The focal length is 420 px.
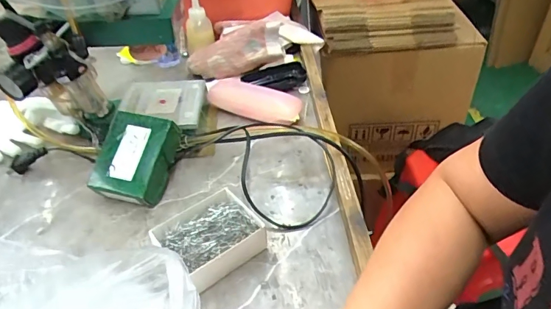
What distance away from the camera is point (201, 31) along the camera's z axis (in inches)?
30.00

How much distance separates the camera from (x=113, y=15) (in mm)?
460

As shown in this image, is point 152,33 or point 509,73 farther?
point 509,73

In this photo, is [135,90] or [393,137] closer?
[135,90]

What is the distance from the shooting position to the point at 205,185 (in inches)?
21.56

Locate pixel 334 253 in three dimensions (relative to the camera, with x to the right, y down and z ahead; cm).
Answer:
(6.6, 10.9, 46.1)

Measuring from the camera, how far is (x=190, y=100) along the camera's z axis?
61.7 cm

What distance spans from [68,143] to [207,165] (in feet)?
0.680

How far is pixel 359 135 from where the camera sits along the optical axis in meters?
0.930

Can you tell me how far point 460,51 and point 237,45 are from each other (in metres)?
0.436

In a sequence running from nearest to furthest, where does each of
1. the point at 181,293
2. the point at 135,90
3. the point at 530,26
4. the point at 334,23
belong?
the point at 181,293
the point at 135,90
the point at 334,23
the point at 530,26

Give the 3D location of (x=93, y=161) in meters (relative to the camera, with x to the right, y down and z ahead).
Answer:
(-0.254, 0.010, 0.581)

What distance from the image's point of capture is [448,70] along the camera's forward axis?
2.734ft

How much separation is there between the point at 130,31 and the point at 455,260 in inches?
16.34

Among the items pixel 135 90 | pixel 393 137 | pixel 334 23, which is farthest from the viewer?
pixel 393 137

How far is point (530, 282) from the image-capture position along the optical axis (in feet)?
0.832

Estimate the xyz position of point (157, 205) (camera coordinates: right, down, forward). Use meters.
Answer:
(-0.147, 0.064, 0.520)

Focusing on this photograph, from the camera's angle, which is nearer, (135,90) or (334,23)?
(135,90)

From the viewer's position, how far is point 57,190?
0.545 meters

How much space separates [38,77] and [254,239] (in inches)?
12.69

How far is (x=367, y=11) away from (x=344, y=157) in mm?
368

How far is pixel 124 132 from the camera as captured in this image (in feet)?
1.713

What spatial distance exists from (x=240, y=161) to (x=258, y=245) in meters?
0.163
